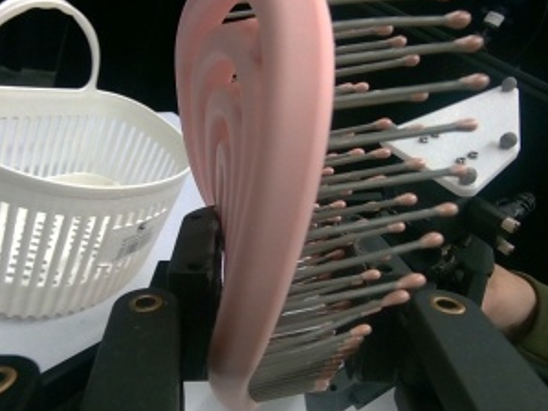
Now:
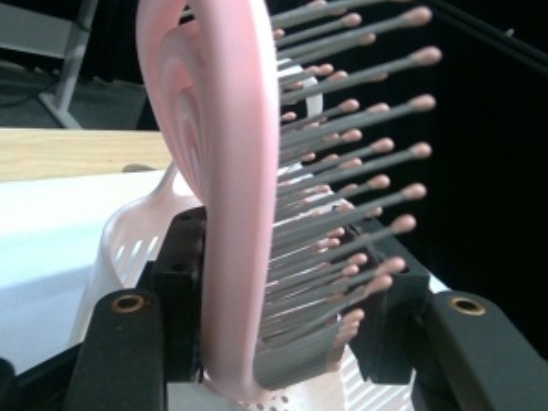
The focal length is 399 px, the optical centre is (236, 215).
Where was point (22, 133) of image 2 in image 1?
out of view
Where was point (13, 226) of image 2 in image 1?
out of view
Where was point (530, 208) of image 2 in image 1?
hidden
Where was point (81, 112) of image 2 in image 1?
out of view
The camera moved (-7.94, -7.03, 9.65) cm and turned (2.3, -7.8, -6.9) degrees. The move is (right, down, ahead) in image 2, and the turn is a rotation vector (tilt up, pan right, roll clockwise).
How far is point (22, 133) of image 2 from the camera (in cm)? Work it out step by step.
Same point in image 1: out of view, so can't triangulate
Depth by eye ≈ 34.6 cm
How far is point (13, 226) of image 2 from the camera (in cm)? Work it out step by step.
Same point in image 1: out of view, so can't triangulate
Depth by eye ≈ 23.2 cm
